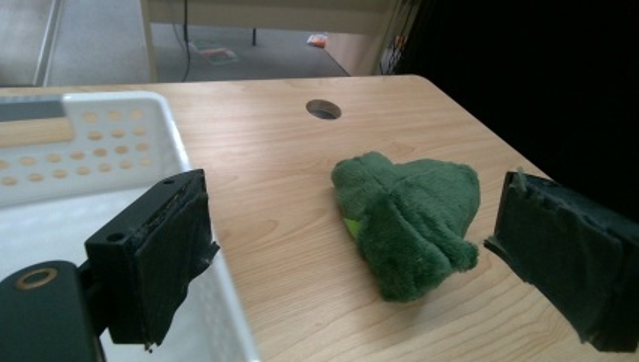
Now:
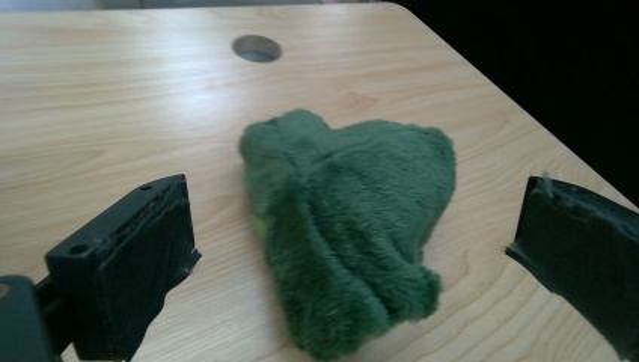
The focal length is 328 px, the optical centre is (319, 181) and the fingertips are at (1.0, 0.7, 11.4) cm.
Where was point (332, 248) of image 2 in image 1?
[414, 226]
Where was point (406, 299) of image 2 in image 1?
[460, 254]
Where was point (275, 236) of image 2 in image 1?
[370, 226]
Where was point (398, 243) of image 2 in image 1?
[451, 227]
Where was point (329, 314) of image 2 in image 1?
[416, 261]
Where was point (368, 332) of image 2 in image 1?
[441, 269]
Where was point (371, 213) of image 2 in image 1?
[434, 209]
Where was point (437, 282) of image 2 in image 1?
[476, 249]
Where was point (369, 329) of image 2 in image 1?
[441, 267]
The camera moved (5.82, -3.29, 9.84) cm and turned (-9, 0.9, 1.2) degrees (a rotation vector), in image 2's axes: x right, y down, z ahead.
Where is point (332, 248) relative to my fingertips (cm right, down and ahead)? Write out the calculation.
Match in image 1: (414, 226)
Lens distortion: small
Without the rotation = (414, 226) rotated by (9, -0.9, -1.2) degrees = (408, 172)
Parallax in x = 408 - 332 = 76 px
Pixels from centre = 408 - 319 = 89 px
Depth = (focal length * move right - pixels from centre * move ahead) / parallax = (328 * 5.82 - 89 * 9.84) / 76 = (1908.96 - 875.76) / 76 = 1033.2 / 76 = 13.6 cm
Right of the camera = (x - centre x) * depth / focal length = (332 - 319) * 13.6 / 328 = 0.5 cm
Down from the camera = (y - centre y) * depth / focal length = (248 - 181) * 13.6 / 328 = 2.8 cm
Offset = (right, down, depth) - fingertips = (0.5, 2.8, 13.6) - (1.0, 0.7, 11.4) = (-0.5, 2.1, 2.2) cm
Is that point where the fingertips would close? no
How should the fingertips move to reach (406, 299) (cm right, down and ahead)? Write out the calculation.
Match in image 1: (460, 254)
Lens distortion: small
Without the rotation = (460, 254) rotated by (9, -0.9, -1.2) degrees = (452, 198)
Parallax in y = 198 - 299 = -101 px
Pixels from centre = 198 - 181 = 17 px
Depth = (focal length * move down - pixels from centre * move ahead) / parallax = (328 * (-3.29) - 17 * 9.84) / (-101) = (-1079.12 - 167.28) / (-101) = -1246.4 / (-101) = 12.3 cm
Right of the camera = (x - centre x) * depth / focal length = (406 - 319) * 12.3 / 328 = 3.3 cm
Down from the camera = (y - centre y) * depth / focal length = (299 - 181) * 12.3 / 328 = 4.4 cm
Offset = (right, down, depth) - fingertips = (3.3, 4.4, 12.3) - (1.0, 0.7, 11.4) = (2.3, 3.7, 0.9) cm
Is that point where the fingertips would close? no
